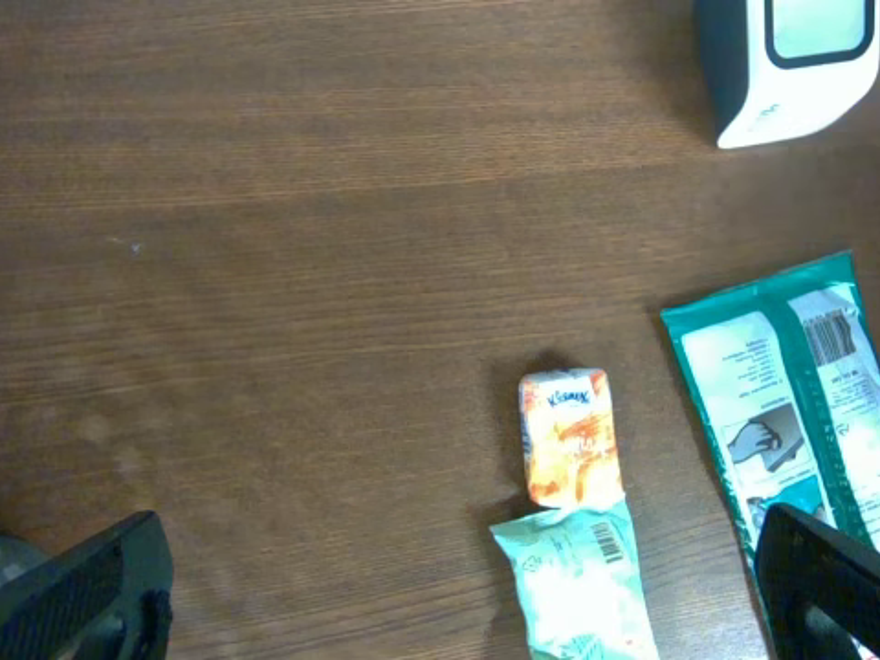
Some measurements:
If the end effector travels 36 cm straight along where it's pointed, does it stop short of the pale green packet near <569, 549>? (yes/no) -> no
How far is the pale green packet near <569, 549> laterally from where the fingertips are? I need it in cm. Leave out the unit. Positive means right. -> 5.8
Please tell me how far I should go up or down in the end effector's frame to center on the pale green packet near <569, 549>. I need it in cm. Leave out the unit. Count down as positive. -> 18.6
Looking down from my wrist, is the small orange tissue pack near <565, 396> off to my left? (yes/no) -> no
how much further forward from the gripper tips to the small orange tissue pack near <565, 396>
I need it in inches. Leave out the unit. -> 8.9
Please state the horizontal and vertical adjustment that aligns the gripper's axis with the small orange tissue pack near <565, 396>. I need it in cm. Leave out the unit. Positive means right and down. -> (5.8, 11.6)
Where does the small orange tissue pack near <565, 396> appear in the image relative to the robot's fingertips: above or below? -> above
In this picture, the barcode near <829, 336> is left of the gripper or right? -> right
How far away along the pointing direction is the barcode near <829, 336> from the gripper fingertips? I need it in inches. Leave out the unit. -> 10.9
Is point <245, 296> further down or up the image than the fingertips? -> up
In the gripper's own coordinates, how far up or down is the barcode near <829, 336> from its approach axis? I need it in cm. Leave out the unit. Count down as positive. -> 10.1
